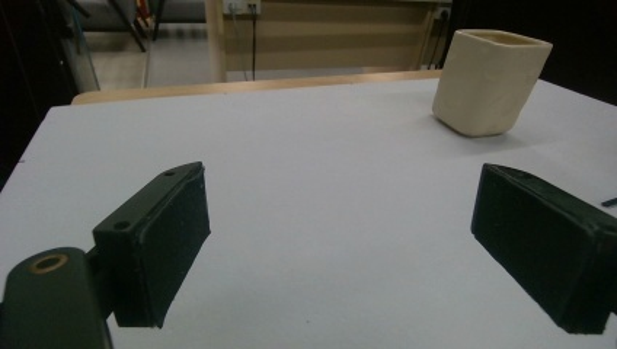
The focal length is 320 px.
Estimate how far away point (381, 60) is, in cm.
190.6
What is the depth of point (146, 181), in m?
0.272
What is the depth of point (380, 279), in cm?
20.7
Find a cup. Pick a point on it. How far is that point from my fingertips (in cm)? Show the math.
Where the fingertips would meet: at (336, 180), depth: about 11.2 cm
Cup: at (489, 80), depth: about 34.0 cm
Forward = object depth - fingertip depth = 34.0 - 11.2 = 22.8 cm
Right of the fingertips: about 18.6 cm
Down from the fingertips: about -10.4 cm
Distance = sqrt(forward^2 + right^2 + down^2) = sqrt(22.8^2 + 18.6^2 + (-10.4)^2) = 31.2 cm
